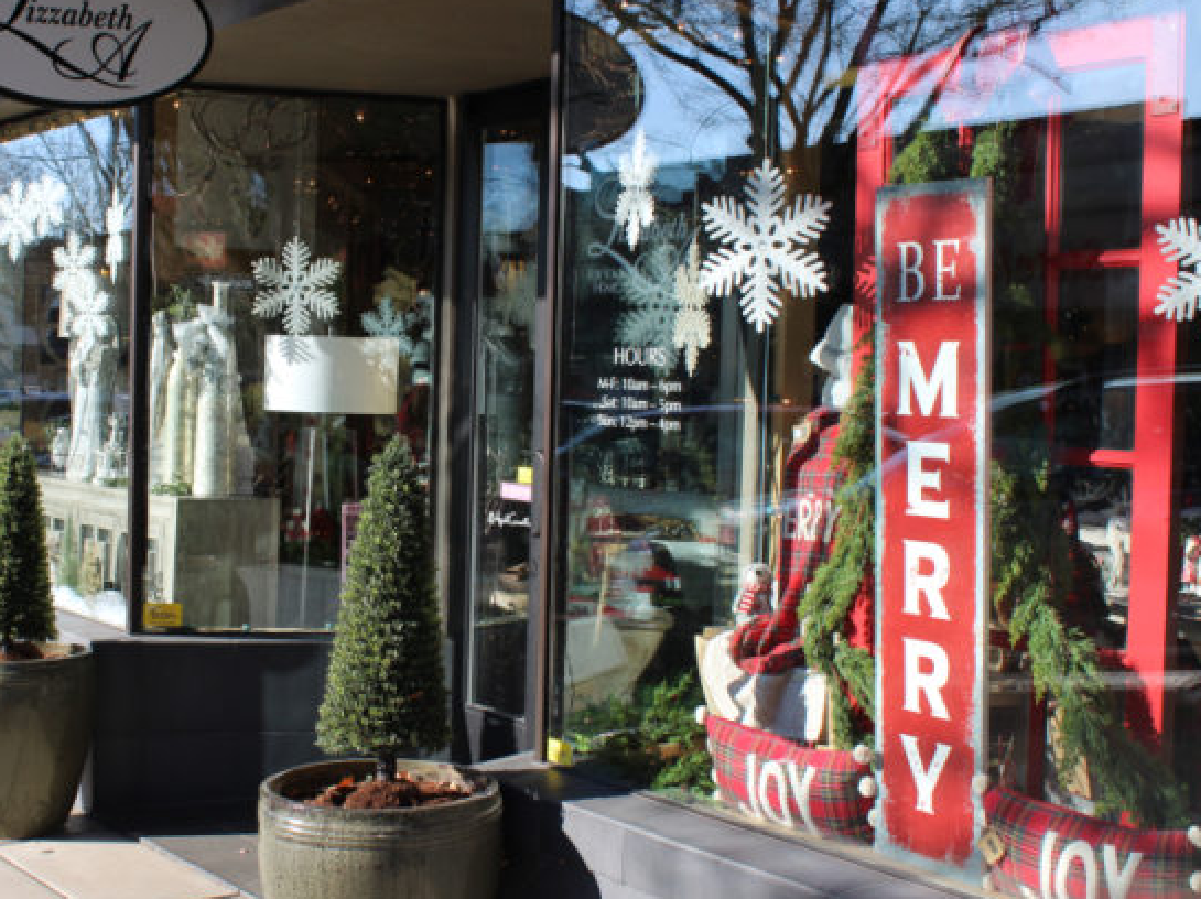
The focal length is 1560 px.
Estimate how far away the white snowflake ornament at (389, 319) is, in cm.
666.0
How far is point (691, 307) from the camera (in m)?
4.504
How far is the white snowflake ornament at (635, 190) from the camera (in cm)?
465.6
